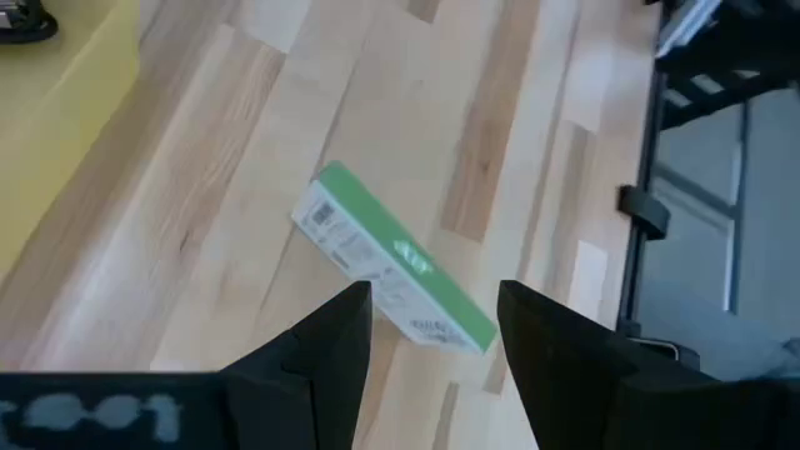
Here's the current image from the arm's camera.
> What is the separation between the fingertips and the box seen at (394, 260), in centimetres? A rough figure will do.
8 cm
